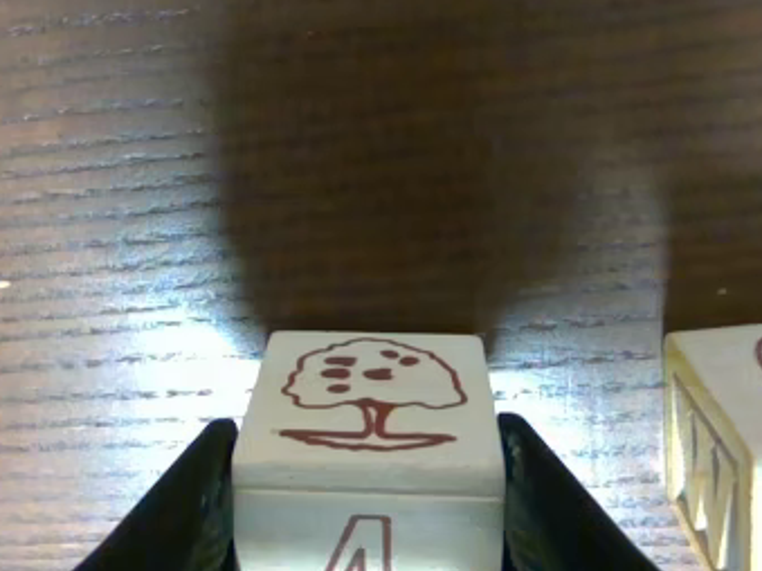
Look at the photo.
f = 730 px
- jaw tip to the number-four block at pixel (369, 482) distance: 1.8 centimeters
